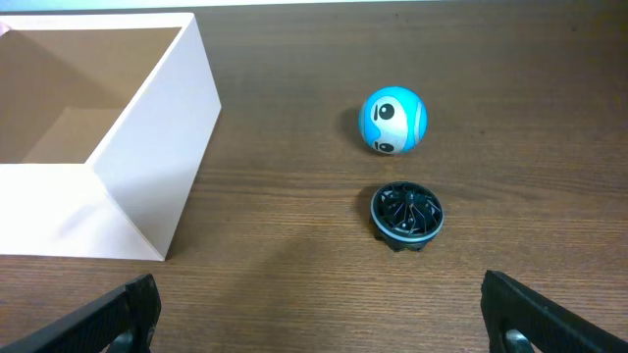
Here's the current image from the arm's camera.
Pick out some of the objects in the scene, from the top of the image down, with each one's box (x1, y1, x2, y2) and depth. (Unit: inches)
white box: [0, 13, 221, 260], 13.8 in
blue ball: [359, 86, 428, 154], 10.2 in
black plastic strainer: [371, 181, 444, 251], 9.0 in

